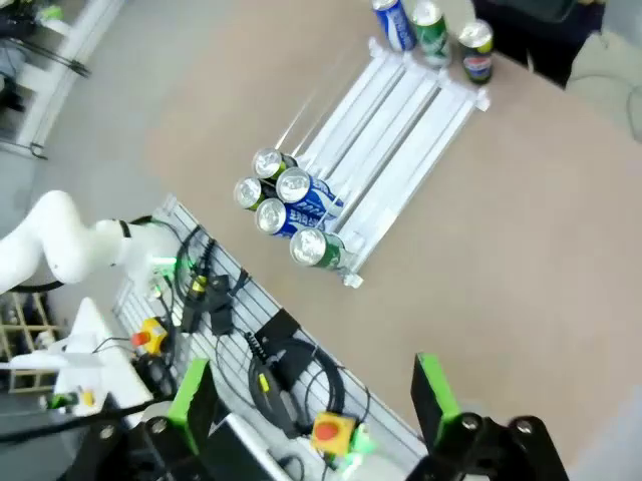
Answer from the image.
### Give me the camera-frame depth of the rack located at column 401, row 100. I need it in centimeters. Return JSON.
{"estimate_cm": 58.2}

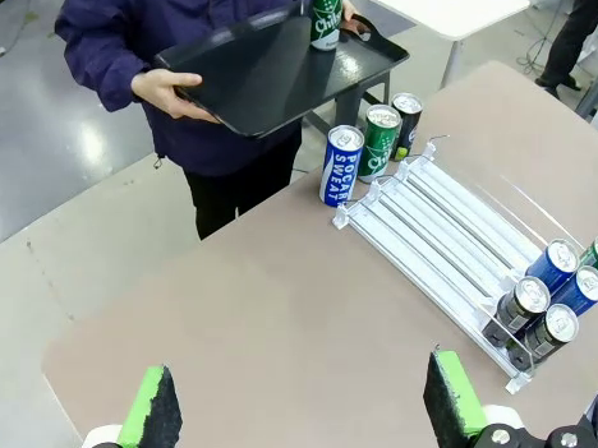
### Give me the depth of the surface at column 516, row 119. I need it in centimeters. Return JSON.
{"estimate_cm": 92.5}

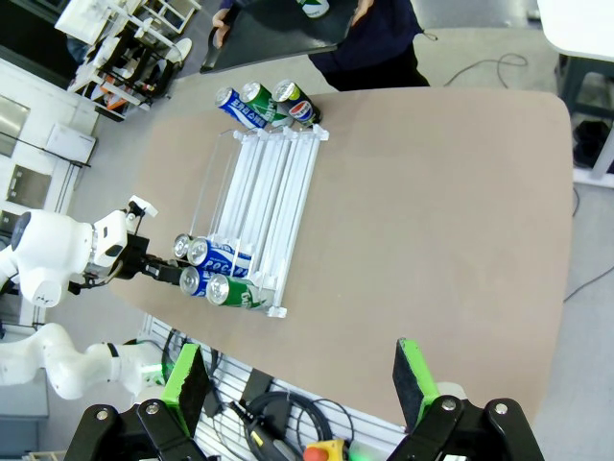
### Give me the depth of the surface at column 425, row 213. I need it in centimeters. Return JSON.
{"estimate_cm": 55.2}

